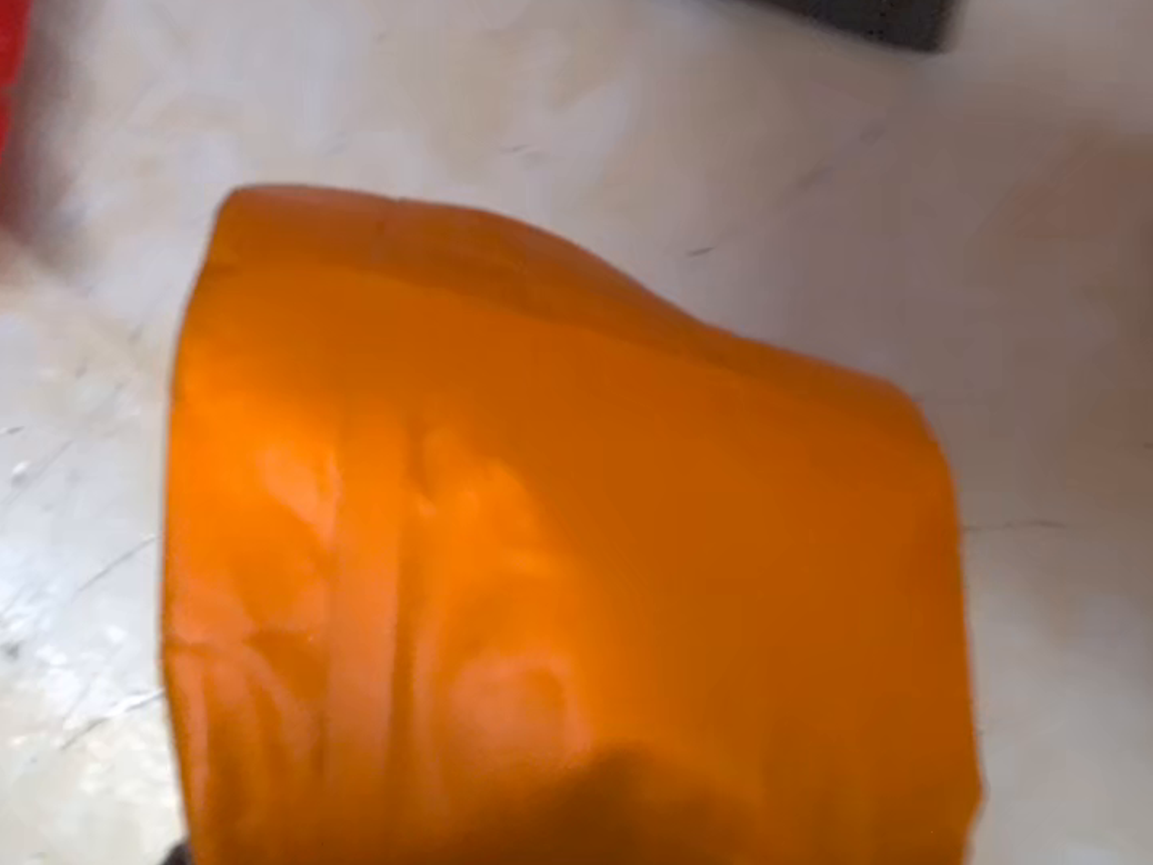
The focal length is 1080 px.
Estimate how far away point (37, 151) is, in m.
0.177
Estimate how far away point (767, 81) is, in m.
0.177
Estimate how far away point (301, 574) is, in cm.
6.9
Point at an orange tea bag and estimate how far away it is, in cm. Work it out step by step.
Pixel: (562, 563)
Opposite edges: (174, 738), (975, 738)
Apparent size = 975 − 174 = 801 px
Physical size ≈ 5.2 cm
Distance = focal length × physical size ÷ apparent size = 1080 × 5.2 ÷ 801 = 7.0 cm
